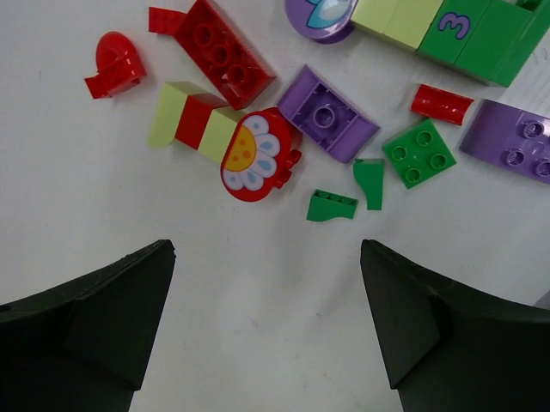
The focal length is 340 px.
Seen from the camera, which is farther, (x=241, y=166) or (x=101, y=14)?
(x=101, y=14)

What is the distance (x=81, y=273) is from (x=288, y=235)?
243mm

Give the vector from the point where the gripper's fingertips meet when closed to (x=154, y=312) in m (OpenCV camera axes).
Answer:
(-0.041, 0.023, -0.021)

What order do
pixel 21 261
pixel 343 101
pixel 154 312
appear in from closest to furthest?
pixel 154 312
pixel 343 101
pixel 21 261

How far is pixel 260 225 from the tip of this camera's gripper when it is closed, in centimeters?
12.1

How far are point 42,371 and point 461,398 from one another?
0.291 ft

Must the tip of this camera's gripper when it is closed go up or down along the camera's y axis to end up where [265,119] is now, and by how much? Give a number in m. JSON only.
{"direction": "up", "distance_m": 0.072}

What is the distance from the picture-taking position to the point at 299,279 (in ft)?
0.91

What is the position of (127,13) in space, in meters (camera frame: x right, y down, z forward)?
(-0.109, -0.143, 0.241)

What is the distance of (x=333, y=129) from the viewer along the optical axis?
212 millimetres

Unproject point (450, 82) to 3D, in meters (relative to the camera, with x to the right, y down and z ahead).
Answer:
(0.102, -0.076, 0.197)

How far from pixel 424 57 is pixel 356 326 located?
8.04 inches

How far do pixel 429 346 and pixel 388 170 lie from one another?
0.16 m

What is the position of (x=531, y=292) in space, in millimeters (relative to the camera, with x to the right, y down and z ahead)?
(172, 55, 225)

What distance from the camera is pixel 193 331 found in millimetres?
338

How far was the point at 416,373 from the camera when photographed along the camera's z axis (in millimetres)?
90

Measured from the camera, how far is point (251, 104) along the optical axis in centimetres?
23.7

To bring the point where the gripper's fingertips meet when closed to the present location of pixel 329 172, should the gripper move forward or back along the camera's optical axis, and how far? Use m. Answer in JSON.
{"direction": "forward", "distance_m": 0.089}

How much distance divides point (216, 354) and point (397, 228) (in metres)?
0.22

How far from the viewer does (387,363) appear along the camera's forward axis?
4.51 inches

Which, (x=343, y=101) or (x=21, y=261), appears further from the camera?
(x=21, y=261)

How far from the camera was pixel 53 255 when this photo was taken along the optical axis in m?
0.36

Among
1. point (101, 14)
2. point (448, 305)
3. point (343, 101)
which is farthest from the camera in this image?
point (101, 14)

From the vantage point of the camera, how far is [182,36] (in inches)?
8.46

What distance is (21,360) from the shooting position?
2.48 inches

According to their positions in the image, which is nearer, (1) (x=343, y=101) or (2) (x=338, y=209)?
(1) (x=343, y=101)

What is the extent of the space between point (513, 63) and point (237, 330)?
288 mm
